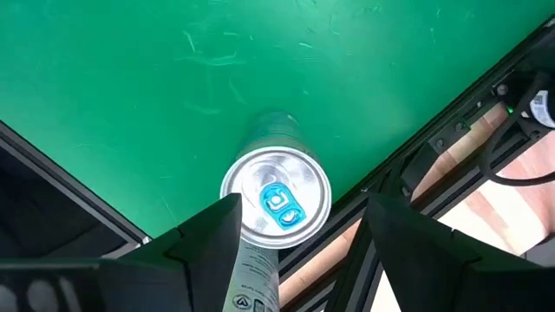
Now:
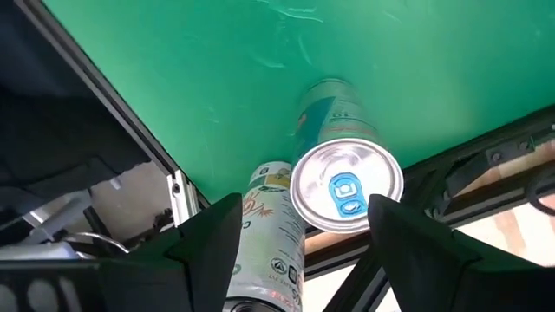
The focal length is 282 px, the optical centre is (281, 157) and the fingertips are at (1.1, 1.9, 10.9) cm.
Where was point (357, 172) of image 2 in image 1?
[283, 180]
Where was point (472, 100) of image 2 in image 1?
[400, 99]
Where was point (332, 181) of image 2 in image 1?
[262, 194]
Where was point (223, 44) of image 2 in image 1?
[161, 104]
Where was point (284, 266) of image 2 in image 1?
[247, 301]
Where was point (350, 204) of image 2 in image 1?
[287, 214]
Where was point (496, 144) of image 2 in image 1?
[435, 132]
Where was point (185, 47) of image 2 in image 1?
[126, 114]
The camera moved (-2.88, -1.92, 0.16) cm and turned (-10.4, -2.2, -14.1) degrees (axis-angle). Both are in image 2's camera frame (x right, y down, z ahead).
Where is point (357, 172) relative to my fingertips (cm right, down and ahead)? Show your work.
Same point in image 1: (283, 180)
Lens distortion: small
Without the rotation = (283, 180) rotated by (10.4, 2.2, 14.1) degrees = (294, 130)
Parallax in x = 294 − 357 = -63 px
Pixels from centre = 294 − 281 = 13 px
Depth = (focal length × move right − pixels from centre × move ahead) ÷ parallax = (282 × (-2.88) − 13 × 0.16) ÷ (-63) = (-812.16 − 2.08) ÷ (-63) = -814.24 ÷ (-63) = 12.9 cm
Right of the camera = (x − centre x) × depth ÷ focal length = (357 − 281) × 12.9 ÷ 282 = 3.5 cm
Down from the camera = (y − centre y) × depth ÷ focal length = (172 − 157) × 12.9 ÷ 282 = 0.7 cm
From the fingertips = (right, down, depth) − fingertips = (3.5, 0.7, 12.9) − (1.1, 1.9, 10.9) = (2.4, -1.2, 2.0) cm
If I closed now, would that point be between the fingertips? no
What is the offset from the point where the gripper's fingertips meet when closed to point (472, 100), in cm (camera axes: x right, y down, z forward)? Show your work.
Same point in image 1: (400, 99)
Lens distortion: small
Without the rotation = (400, 99) rotated by (10.4, 2.2, 14.1) degrees = (437, 77)
Parallax in x = 437 − 472 = -35 px
Pixels from centre = 437 − 281 = 156 px
Depth = (focal length × move right − pixels from centre × move ahead) ÷ parallax = (282 × (-2.88) − 156 × 0.16) ÷ (-35) = (-812.16 − 24.96) ÷ (-35) = -837.12 ÷ (-35) = 23.9 cm
Right of the camera ≈ 16.4 cm
Down from the camera ≈ -5.0 cm
From the fingertips = (right, down, depth) − fingertips = (16.4, -5.0, 23.9) − (1.1, 1.9, 10.9) = (15.3, -6.9, 13.0) cm
If I closed now, would that point be between the fingertips? no
